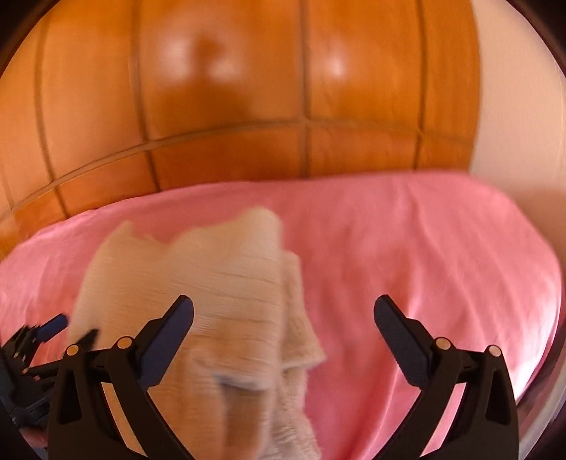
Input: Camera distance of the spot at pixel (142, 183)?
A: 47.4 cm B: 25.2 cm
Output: A
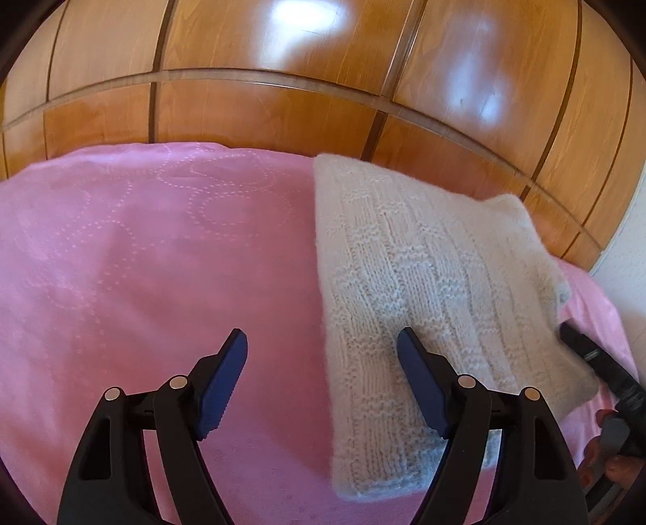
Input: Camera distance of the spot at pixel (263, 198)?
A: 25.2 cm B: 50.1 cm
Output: A
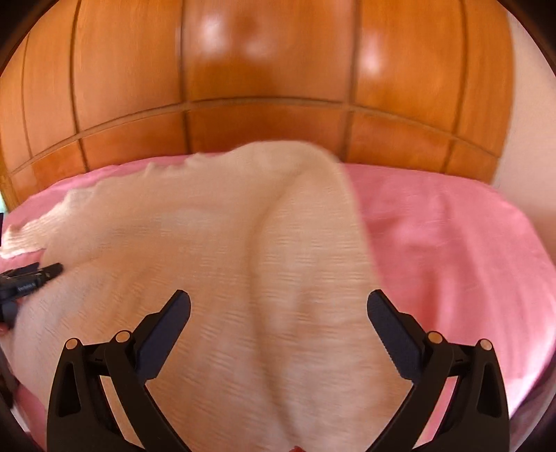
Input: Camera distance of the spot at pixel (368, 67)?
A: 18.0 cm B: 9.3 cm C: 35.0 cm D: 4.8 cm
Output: C
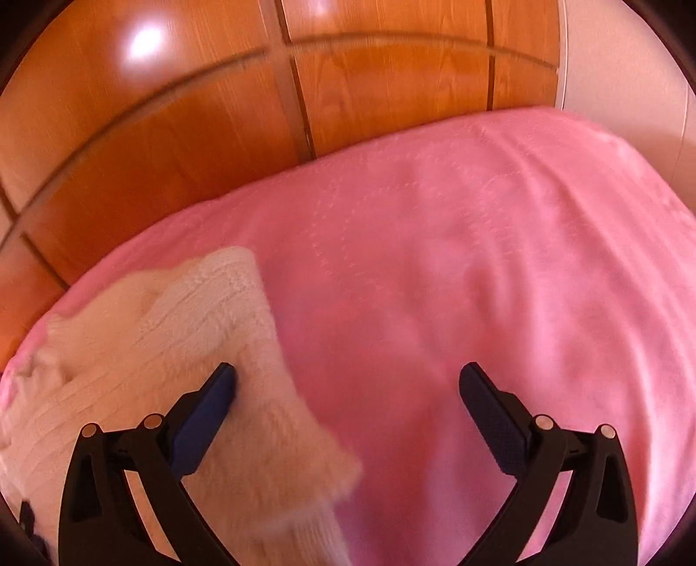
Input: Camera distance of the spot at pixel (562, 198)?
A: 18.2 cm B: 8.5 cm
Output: A
